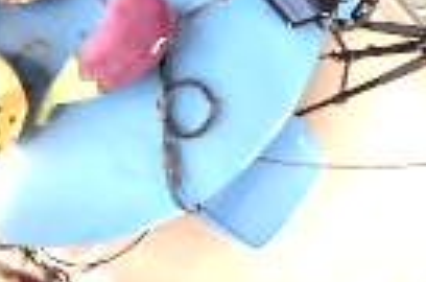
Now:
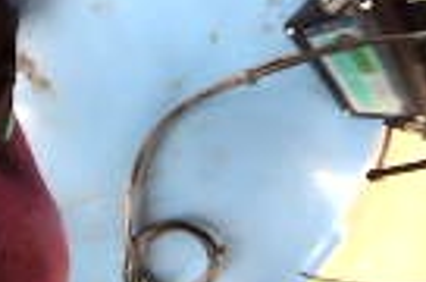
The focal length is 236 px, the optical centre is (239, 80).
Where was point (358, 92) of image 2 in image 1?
[290, 7]
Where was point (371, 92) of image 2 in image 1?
[296, 5]
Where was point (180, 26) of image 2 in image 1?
out of view
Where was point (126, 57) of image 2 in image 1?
out of view
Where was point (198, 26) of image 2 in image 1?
out of view
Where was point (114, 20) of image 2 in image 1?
out of view
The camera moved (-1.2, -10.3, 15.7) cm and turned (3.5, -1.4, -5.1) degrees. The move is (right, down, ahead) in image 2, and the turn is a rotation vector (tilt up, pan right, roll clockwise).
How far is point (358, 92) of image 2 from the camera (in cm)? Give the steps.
Match in image 1: (290, 7)
Lens distortion: too large to triangulate
Depth ≈ 21.2 cm
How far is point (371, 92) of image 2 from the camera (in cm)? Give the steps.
Match in image 1: (296, 5)
Lens distortion: too large to triangulate
Depth ≈ 19.8 cm
